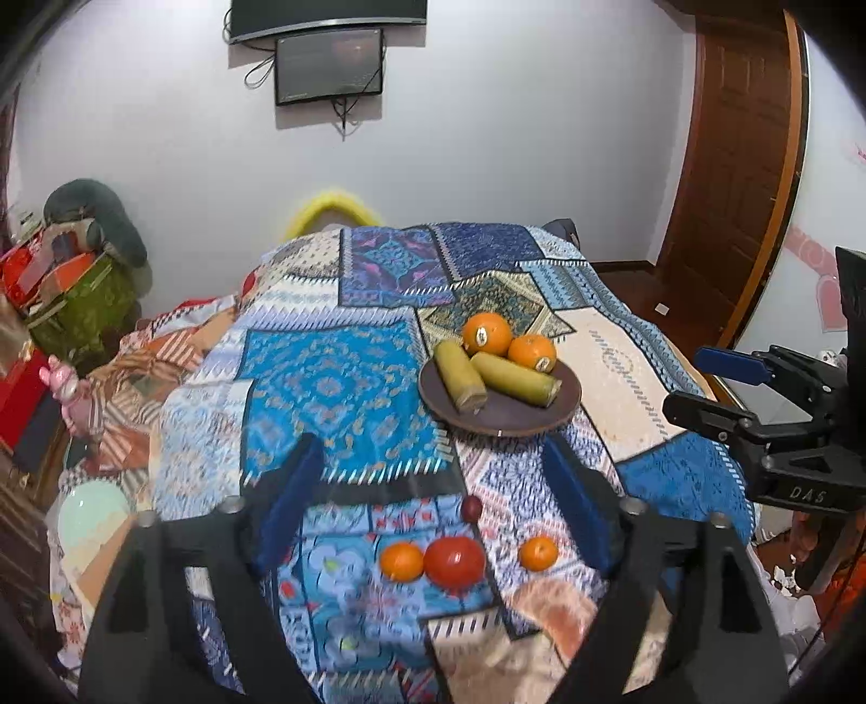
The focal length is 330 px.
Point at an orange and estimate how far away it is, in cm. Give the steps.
Pixel: (485, 331)
Endpoints: (463, 334), (511, 333)
Size in the image = sqrt((511 - 463)^2 + (334 - 333)^2) = 48 px
Actual size: about 6.3 cm
Depth = focal length * actual size / size in the image = 330 * 6.3 / 48 = 43.3 cm
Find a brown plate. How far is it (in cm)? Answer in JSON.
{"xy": [503, 416], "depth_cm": 35.2}
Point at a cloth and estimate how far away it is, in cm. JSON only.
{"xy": [335, 331], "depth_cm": 47.7}
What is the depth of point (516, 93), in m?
1.096
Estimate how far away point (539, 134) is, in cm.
125.0
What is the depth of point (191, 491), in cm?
24.4
